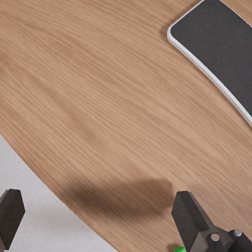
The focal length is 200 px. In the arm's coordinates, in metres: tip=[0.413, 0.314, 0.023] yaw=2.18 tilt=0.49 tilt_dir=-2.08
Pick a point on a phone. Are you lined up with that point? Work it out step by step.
Phone: pixel (246, 74)
Going straight down, the gripper lands at: (105, 197)
Offset right in the image ~ 0.110 m
Offset up in the image ~ 0.090 m
Image right, in the arm's axes = (cos(yaw), sin(yaw)) = (cos(2.18), sin(2.18)) = (-0.572, 0.820)
Image up, in the arm's axes = (-sin(yaw), cos(yaw)) = (-0.820, -0.572)
Move = offset right * image right + offset up * image up = 0.110 * (-0.572, 0.820) + 0.090 * (-0.820, -0.572) = (-0.137, 0.039) m
Target = tip + move = (0.413, 0.314) + (-0.137, 0.039) = (0.276, 0.353) m
Distance to move = sqrt((-0.137)**2 + 0.039**2) = 0.142 m
Lined up (within 0.02 m)? 0.142 >= 0.02, so no
